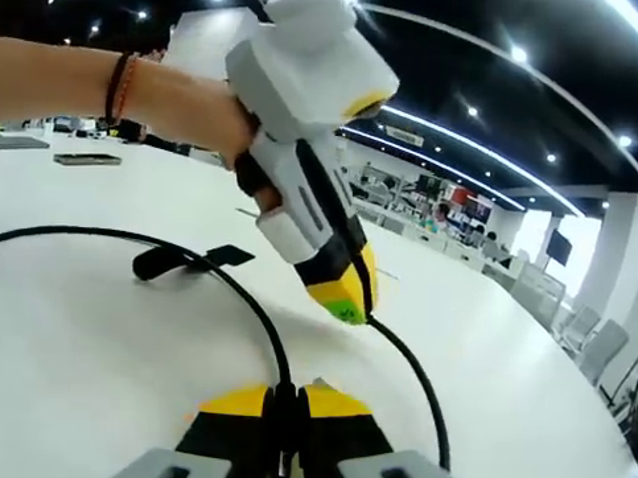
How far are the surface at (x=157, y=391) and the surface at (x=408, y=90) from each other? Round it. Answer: 455 centimetres.
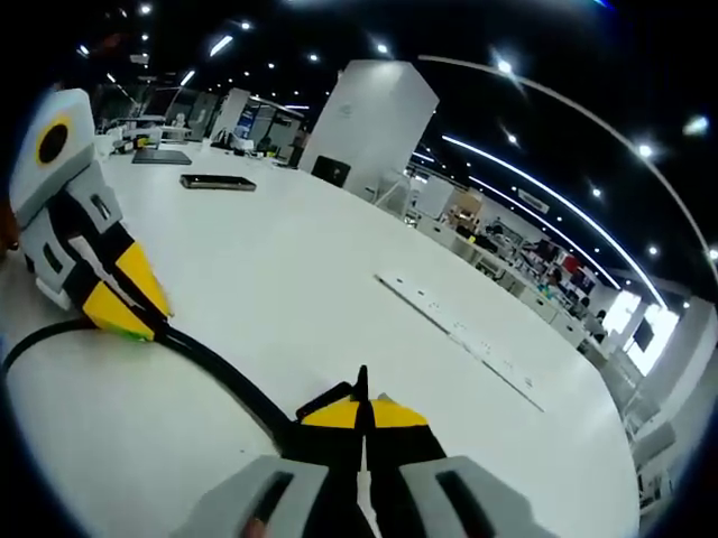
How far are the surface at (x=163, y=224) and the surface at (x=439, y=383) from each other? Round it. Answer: 33 centimetres.
